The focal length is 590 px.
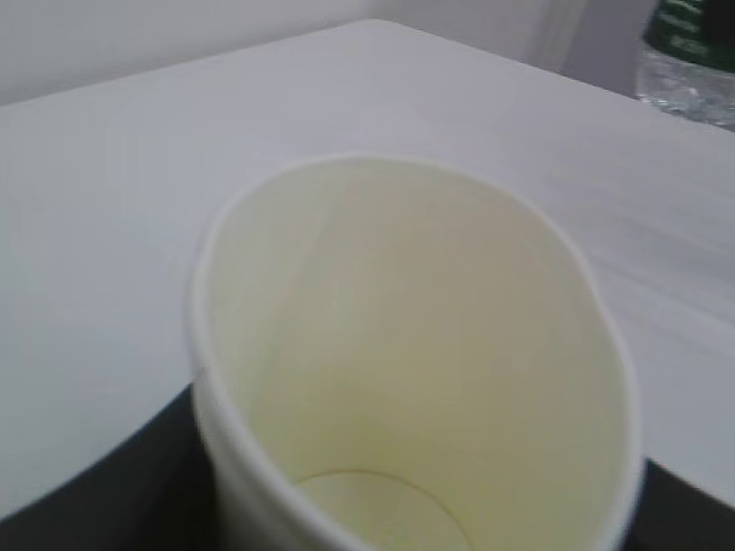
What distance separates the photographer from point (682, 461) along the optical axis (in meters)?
0.234

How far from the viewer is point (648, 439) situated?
0.241m

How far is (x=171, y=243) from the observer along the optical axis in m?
0.295

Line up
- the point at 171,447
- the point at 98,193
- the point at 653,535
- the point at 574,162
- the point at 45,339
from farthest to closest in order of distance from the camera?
the point at 574,162 > the point at 98,193 > the point at 45,339 > the point at 171,447 > the point at 653,535

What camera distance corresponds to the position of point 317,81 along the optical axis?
51.4 cm

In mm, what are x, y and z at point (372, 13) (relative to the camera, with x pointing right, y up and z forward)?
(7, 315, 710)

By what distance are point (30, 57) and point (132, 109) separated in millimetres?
71

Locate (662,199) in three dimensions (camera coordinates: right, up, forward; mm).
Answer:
(213, 55, 435)

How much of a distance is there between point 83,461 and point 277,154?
9.54 inches

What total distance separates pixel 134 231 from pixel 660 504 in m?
0.276

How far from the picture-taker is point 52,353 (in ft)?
0.749

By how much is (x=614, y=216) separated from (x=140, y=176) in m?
0.301

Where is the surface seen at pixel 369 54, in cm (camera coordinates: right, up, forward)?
(0.2, 22.8, 60.6)

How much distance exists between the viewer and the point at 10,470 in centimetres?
18.9

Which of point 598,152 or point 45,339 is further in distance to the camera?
point 598,152

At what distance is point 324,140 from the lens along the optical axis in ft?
1.375

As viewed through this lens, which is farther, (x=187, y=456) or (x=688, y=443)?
(x=688, y=443)

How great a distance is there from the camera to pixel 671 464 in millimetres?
233

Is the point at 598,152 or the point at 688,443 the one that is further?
the point at 598,152

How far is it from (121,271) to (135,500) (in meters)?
0.218

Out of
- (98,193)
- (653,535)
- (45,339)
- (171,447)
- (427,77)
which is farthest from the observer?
(427,77)

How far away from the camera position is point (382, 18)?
73.8cm
